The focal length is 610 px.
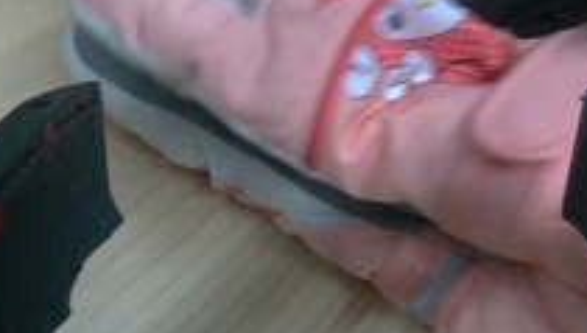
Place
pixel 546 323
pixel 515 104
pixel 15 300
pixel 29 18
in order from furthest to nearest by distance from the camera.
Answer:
pixel 29 18 > pixel 546 323 > pixel 515 104 > pixel 15 300

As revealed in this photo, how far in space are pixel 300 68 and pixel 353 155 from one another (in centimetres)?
2.4

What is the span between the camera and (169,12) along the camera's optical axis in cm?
15.2

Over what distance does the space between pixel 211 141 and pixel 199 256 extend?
36mm

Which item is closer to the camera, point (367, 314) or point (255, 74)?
point (255, 74)

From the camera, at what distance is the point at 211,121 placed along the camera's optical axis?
176 mm

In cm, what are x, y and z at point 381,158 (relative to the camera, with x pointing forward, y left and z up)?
(14.5, -2.1, 0.2)

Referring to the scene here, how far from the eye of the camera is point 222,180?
191mm

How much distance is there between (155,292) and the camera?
0.604 feet

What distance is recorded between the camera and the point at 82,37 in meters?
0.180

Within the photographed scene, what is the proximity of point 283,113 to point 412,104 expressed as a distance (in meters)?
0.031

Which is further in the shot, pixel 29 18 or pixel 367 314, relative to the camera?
pixel 29 18

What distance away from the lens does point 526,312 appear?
0.168 m

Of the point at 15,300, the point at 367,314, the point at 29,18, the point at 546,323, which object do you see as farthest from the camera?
the point at 29,18

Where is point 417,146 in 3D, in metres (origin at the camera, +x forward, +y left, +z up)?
(0.142, -0.029, 0.005)

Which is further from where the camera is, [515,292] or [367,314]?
[367,314]

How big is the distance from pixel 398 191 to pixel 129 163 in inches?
3.72

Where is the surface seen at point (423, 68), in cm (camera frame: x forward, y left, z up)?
(14.8, -3.2, 2.4)

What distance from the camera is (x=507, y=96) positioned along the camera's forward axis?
0.136m

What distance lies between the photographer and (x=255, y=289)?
18.8cm

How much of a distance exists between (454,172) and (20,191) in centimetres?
9.5

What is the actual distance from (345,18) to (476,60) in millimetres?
35

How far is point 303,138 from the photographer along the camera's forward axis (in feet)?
0.476
